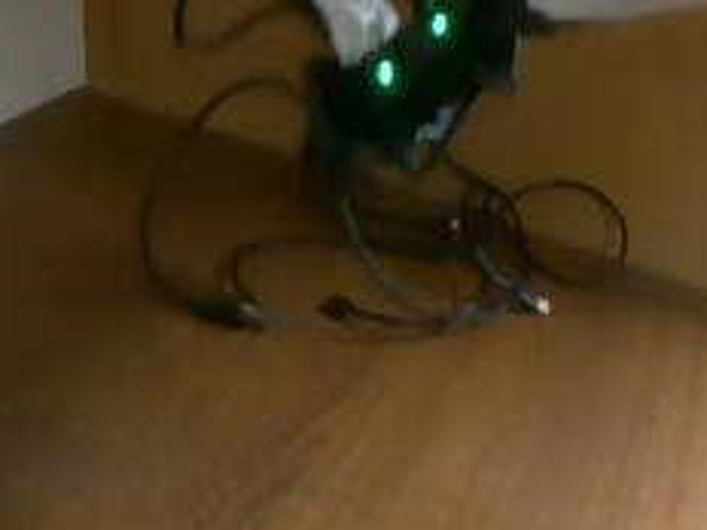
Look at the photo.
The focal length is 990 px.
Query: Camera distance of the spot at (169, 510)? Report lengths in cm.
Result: 61.9 centimetres
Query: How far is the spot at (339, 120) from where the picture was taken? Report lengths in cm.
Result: 66.7 centimetres
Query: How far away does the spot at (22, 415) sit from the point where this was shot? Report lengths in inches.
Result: 26.8 inches
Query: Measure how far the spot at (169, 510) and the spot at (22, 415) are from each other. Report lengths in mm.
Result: 124 millimetres
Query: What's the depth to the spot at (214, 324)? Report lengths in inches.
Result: 31.1 inches
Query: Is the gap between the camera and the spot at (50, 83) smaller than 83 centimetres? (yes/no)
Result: No
